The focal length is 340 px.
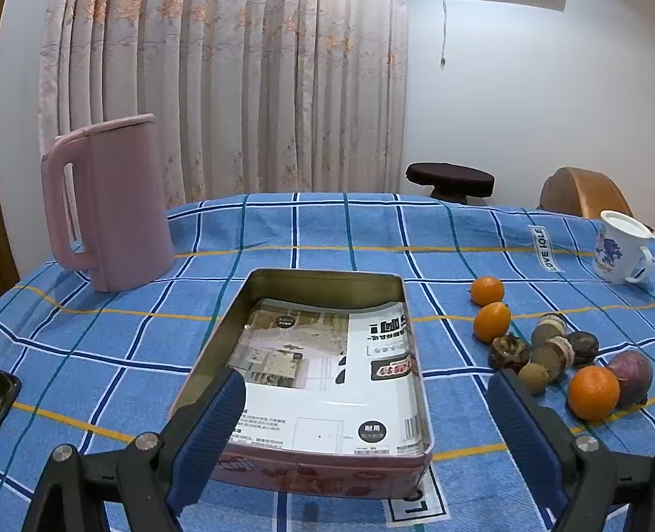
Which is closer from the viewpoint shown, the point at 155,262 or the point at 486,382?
the point at 486,382

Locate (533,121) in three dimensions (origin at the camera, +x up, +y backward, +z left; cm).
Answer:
(114.5, -204.5, -154.6)

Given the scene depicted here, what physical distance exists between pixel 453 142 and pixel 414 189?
0.521 metres

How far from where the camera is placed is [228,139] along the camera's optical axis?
124.0 centimetres

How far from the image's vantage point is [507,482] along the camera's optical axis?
15.4 cm

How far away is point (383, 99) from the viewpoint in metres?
2.180

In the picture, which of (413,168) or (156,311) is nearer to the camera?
(156,311)

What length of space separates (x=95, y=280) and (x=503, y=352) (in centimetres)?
47.9

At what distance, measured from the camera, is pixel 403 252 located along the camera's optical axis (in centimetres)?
45.8

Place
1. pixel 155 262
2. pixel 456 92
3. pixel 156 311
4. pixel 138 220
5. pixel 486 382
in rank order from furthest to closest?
1. pixel 456 92
2. pixel 155 262
3. pixel 138 220
4. pixel 156 311
5. pixel 486 382

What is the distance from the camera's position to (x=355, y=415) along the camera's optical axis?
0.220 meters

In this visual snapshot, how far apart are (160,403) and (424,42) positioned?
9.480 ft

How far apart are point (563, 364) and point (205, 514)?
11.41 inches

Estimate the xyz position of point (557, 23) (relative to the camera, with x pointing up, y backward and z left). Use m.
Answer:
(1.893, -1.562, -1.649)

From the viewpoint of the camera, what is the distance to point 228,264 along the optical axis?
0.437 metres

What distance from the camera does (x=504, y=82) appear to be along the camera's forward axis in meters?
2.035

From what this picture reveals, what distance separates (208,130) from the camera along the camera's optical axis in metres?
1.185

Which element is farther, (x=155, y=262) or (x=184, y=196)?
(x=184, y=196)

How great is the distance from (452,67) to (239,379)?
9.268 ft

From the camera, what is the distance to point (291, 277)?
0.331 m

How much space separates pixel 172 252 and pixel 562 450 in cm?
48.4

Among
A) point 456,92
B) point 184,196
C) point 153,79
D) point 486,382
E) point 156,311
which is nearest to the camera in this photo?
point 486,382

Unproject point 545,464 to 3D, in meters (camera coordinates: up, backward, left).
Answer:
(-0.050, -0.060, -0.054)
